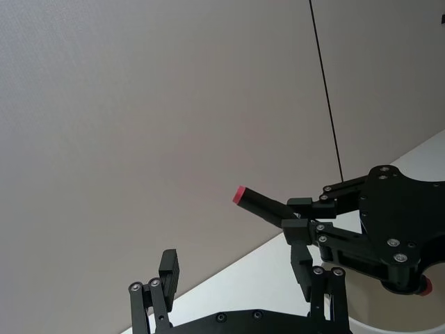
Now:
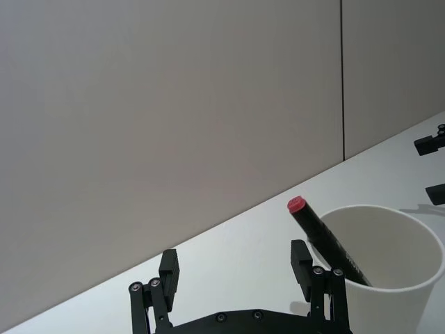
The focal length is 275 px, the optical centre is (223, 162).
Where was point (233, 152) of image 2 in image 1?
[233, 194]
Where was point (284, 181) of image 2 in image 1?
hidden
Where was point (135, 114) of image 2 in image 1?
[134, 168]
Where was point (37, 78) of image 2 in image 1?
[42, 144]
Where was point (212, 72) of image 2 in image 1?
[204, 121]
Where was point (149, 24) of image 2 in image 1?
[142, 86]
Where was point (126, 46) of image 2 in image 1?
[123, 108]
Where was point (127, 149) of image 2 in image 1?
[128, 202]
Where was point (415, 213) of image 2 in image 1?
hidden
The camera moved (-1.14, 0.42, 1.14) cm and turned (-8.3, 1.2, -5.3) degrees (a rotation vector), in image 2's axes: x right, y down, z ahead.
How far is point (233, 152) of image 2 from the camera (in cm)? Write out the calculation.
Same point in image 1: (233, 194)
Lens distortion: small
With the camera's turn undone = (233, 194) rotated by (8.3, -1.2, 5.3) degrees = (226, 155)
Shift in x = 226 - 233 = -7 px, too small to triangulate
Depth ≈ 39.7 cm
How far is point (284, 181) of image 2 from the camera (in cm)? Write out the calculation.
Same point in image 1: hidden, so can't triangulate
Depth ≈ 46.3 cm
